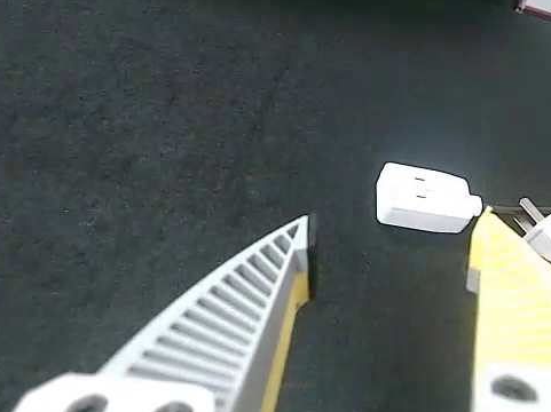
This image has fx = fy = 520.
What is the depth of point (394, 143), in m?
0.317
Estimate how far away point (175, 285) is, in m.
0.234
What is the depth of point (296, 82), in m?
0.332
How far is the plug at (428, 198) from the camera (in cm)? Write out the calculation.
Actual size ≈ 3.2 cm
Opposite edges: (423, 231), (434, 171)
Size in pixels = sqrt((434 - 423)^2 + (231 - 171)^2) = 61 px
Depth = focal length * actual size / size in pixels = 520 * 3.2 / 61 = 27.3 cm
